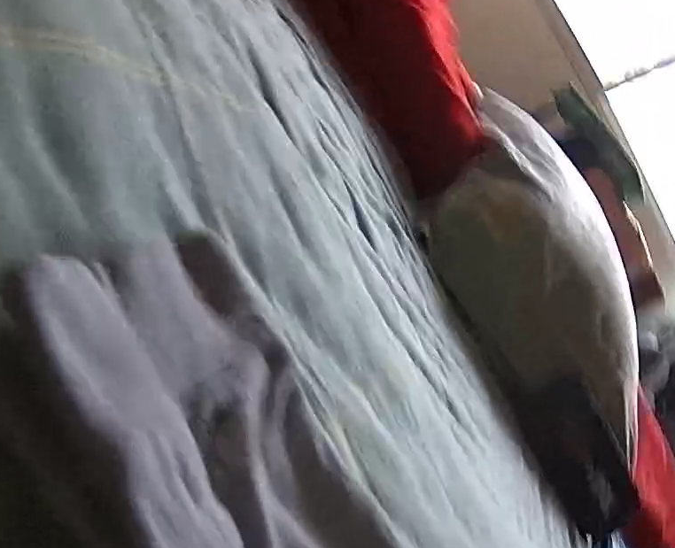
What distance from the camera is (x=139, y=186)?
0.195 m

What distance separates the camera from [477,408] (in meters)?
0.527

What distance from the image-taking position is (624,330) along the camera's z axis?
0.807 metres

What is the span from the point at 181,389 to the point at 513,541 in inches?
13.39

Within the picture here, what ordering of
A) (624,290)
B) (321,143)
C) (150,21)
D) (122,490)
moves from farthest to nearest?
(624,290), (321,143), (150,21), (122,490)

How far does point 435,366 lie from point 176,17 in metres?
0.286

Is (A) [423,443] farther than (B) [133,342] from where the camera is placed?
Yes

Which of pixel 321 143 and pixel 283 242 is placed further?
pixel 321 143

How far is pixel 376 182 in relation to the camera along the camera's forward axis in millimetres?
596

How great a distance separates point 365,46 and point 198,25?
1.707 feet

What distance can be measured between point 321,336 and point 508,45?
2426mm

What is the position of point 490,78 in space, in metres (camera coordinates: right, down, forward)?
(0.560, -0.773, 2.441)

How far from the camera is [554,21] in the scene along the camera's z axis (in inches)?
93.50

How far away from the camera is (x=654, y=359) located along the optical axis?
201.8cm

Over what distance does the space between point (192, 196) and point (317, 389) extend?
0.275ft

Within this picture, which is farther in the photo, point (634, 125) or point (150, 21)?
point (634, 125)

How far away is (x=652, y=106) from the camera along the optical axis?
2.379 m

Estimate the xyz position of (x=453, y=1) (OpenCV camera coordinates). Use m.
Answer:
(0.414, -1.092, 2.431)

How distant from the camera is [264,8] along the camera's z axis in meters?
0.519

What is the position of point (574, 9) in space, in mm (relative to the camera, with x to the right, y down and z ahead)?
(890, -1101, 2389)

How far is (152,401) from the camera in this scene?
0.409 ft

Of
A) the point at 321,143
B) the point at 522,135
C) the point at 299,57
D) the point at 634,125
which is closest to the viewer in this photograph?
the point at 321,143

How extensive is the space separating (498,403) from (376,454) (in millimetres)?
405
